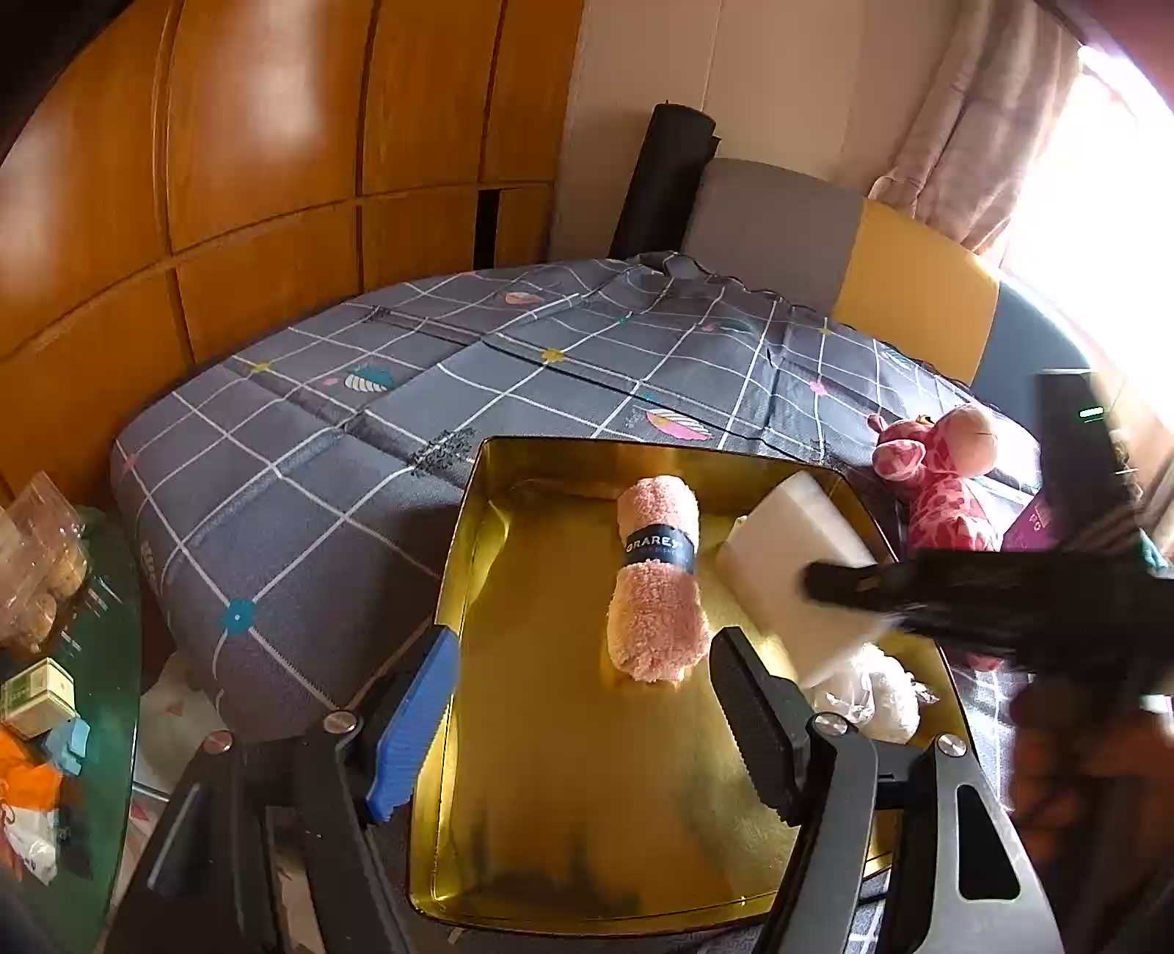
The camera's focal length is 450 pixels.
- Distance of the bed at pixel x=309, y=470 from the lens? Give it in meters. Digits only.
= 0.318
- Distance of the rolled pink towel at pixel x=654, y=588 from the lens? Give it in meters. Digits only.
= 0.229
- need width of the rolled pink towel at pixel x=654, y=588
Give it in meters. Digits only.
= 0.046
